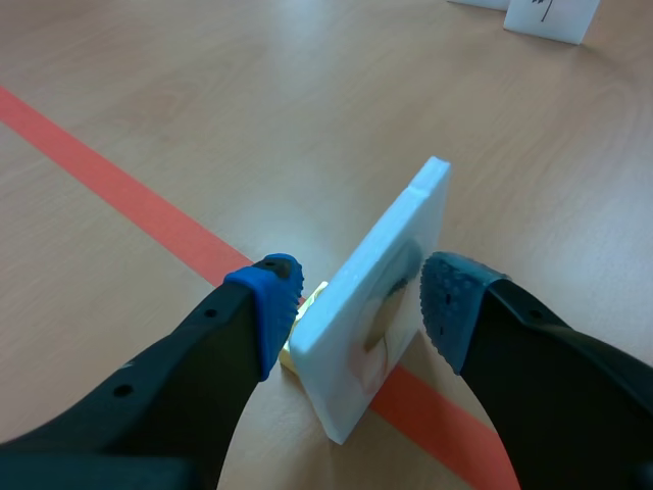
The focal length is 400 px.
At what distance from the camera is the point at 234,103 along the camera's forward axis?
246 mm

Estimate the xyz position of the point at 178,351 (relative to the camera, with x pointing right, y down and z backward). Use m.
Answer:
(-0.033, 0.021, -0.087)

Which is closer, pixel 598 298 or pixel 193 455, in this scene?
pixel 193 455

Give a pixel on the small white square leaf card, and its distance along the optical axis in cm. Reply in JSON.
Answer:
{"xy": [387, 255], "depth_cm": 8.8}

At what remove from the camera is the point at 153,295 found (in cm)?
16.8

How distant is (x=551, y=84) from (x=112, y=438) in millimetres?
287

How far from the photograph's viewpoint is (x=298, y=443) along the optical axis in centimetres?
13.3

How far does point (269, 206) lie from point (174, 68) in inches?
5.94

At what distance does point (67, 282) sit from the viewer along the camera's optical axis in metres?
0.173

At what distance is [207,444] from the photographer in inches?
3.70

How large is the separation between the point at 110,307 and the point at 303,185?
0.103 meters

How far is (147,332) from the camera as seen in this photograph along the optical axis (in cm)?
15.8

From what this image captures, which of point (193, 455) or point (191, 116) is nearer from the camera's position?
point (193, 455)

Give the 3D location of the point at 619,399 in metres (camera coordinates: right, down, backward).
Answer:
(0.049, 0.025, -0.067)

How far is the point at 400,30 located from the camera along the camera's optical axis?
29.5 cm

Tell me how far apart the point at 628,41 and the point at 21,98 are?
412 millimetres

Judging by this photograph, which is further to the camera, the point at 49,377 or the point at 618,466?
the point at 49,377

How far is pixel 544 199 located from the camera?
192 mm
